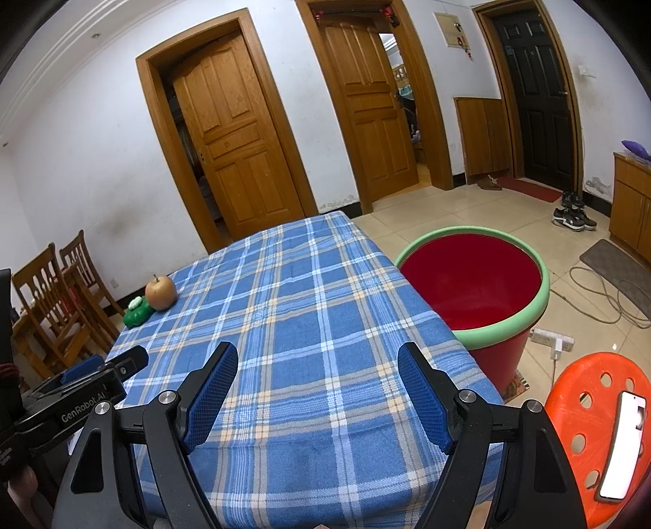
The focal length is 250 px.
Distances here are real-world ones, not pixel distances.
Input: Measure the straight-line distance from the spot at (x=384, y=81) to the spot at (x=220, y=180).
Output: approx. 186.7 cm
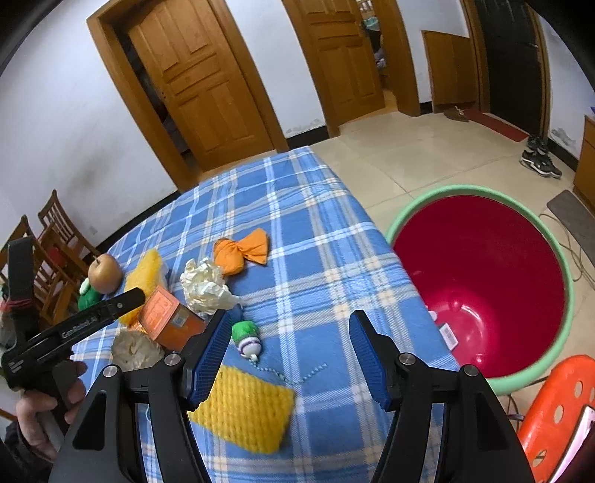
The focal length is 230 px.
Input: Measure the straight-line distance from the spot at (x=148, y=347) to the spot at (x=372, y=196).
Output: approx. 116.2 cm
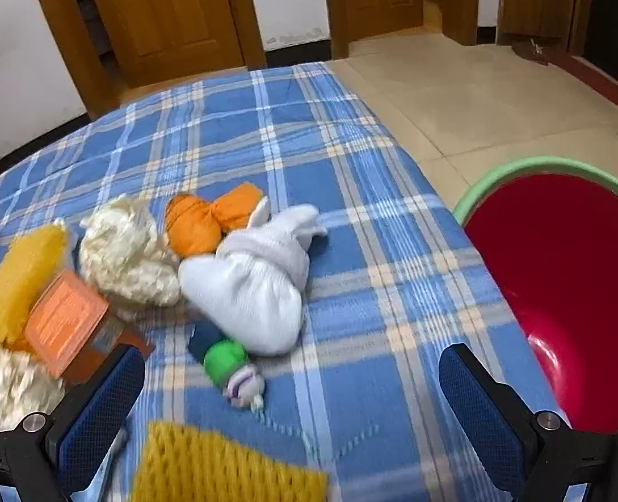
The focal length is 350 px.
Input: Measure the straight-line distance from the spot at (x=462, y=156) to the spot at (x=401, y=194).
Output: approx. 103.6 cm
